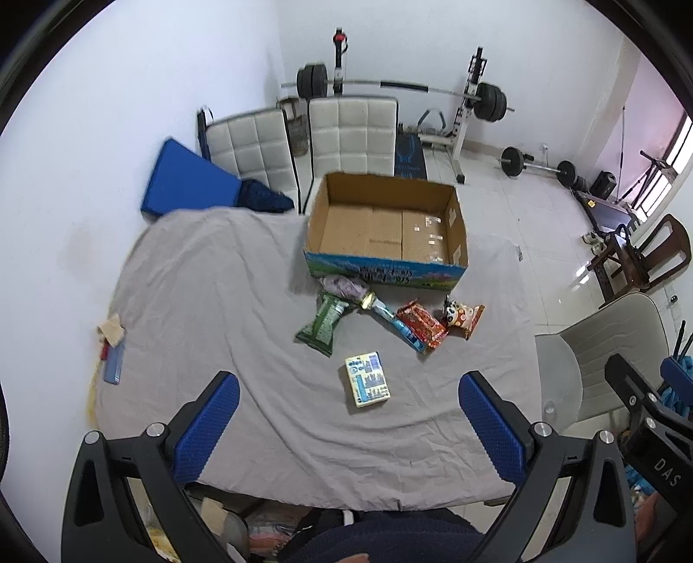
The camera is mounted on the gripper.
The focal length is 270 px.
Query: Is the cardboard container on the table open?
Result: Yes, its top is open.
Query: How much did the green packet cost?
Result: Can't tell from the photo.
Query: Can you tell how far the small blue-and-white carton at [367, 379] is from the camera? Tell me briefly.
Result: I'd say 43.9 centimeters.
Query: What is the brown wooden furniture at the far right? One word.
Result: Chair
